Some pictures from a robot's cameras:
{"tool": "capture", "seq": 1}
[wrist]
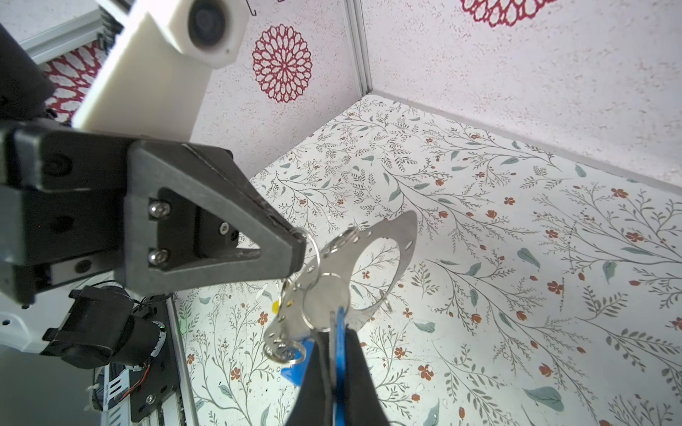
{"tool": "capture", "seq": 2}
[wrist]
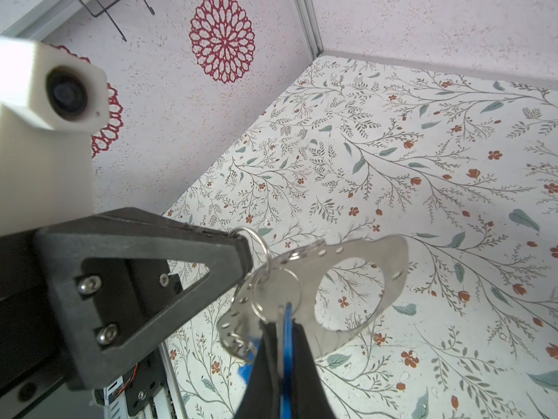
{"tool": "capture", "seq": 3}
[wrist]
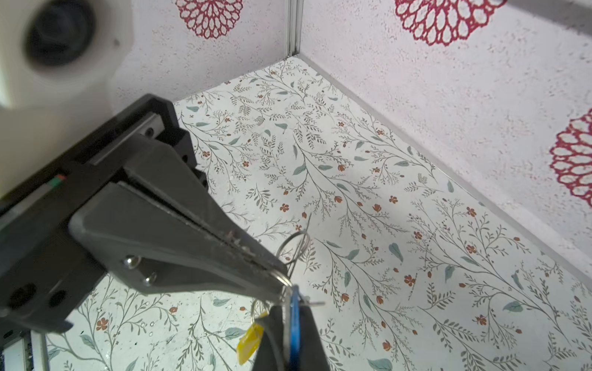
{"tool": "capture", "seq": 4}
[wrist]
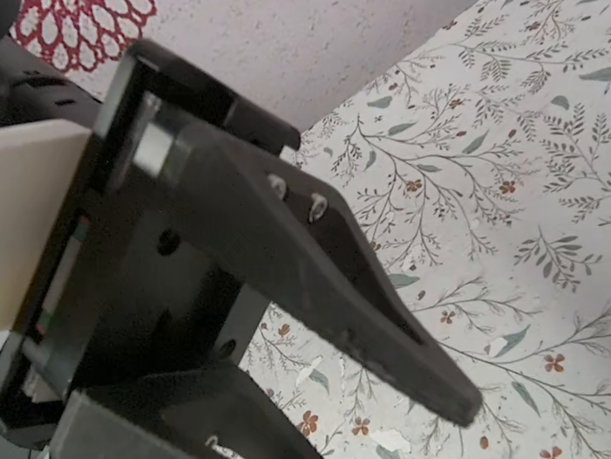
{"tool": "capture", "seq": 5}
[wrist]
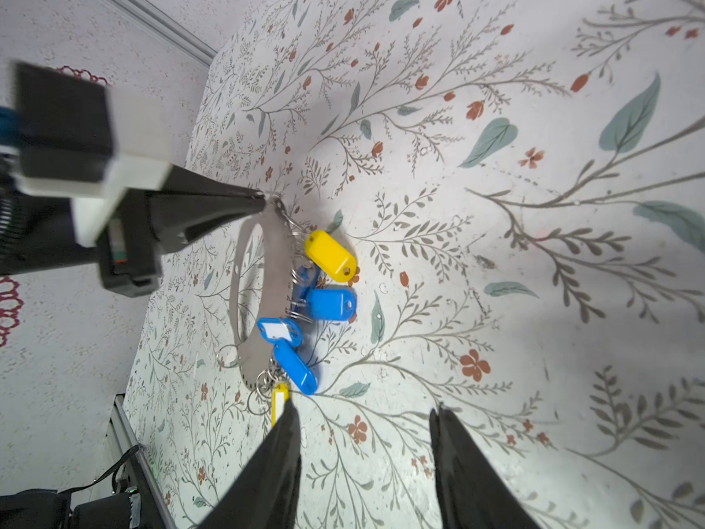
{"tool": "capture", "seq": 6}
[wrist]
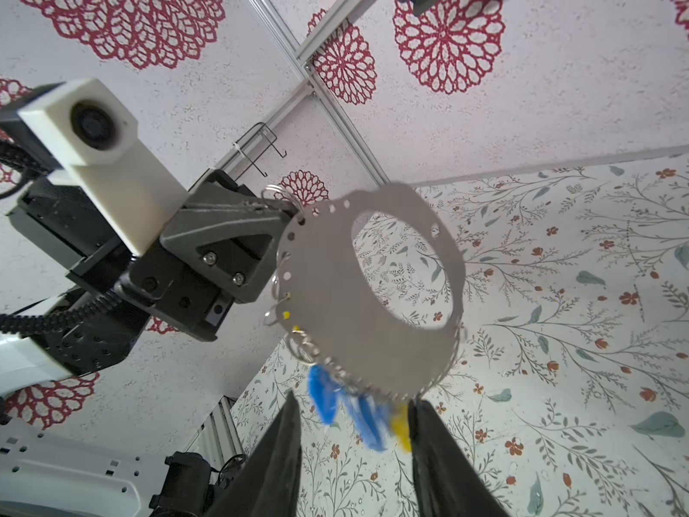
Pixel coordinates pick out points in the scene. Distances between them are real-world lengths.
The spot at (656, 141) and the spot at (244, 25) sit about 85 centimeters from each other.
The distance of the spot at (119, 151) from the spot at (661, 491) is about 44 centimeters.
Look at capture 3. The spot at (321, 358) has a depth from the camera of 7 centimeters.
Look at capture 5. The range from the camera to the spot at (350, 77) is 27 centimeters.
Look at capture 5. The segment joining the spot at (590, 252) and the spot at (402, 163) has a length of 12 centimeters.
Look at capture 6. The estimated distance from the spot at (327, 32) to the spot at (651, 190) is 64 centimeters.
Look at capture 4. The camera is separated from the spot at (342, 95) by 79 centimeters.
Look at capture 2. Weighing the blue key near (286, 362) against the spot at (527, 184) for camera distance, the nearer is the blue key near (286, 362).
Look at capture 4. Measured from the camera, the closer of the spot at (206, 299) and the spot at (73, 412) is the spot at (73, 412).
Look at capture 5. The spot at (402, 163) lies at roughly 21 centimeters from the camera.
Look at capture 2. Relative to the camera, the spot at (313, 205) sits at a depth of 43 centimeters.
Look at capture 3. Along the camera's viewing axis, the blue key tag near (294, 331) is 8 centimeters out.
